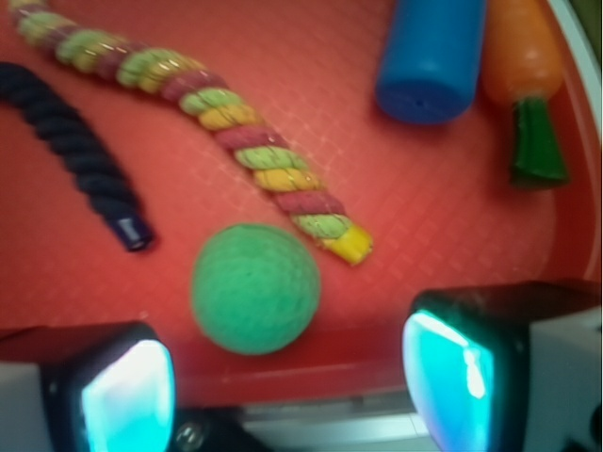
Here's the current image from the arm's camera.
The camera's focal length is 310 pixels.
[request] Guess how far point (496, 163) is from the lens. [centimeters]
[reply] around 11.5cm
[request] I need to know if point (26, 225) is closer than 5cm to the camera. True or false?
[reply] false
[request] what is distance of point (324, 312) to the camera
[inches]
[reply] around 4.5in
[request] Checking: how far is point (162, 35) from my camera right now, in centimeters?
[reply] around 12.3cm
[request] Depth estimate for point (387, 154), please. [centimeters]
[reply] around 11.7cm
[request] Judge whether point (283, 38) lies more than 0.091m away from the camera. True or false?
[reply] true
